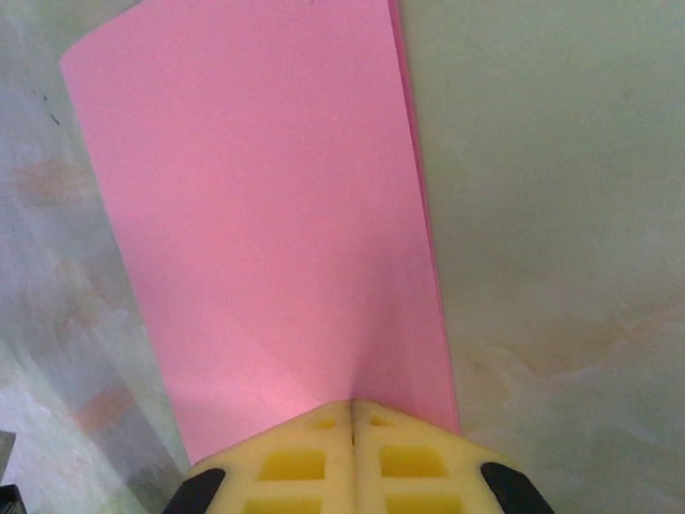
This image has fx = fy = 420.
camera depth of point (x=270, y=71) (cm) = 8.5
camera depth of point (x=419, y=180) (cm) = 7.3
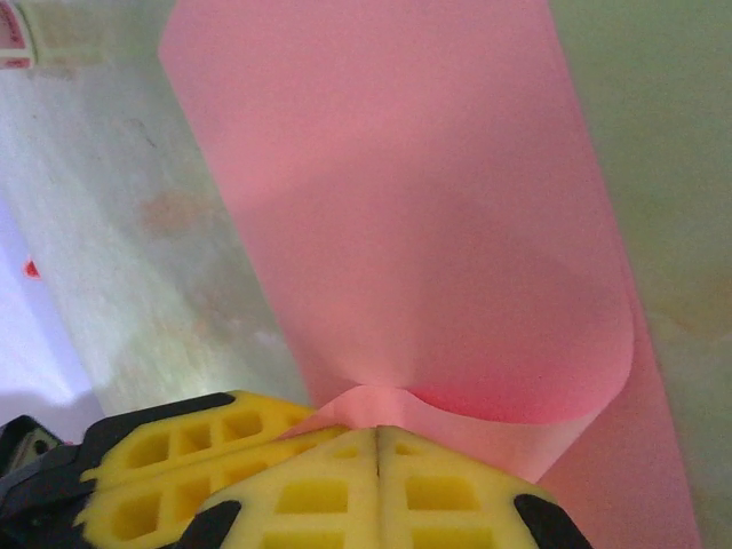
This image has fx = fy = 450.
camera depth of point (x=187, y=129) (cm) = 13.4
camera depth of point (x=57, y=402) (cm) = 61.2
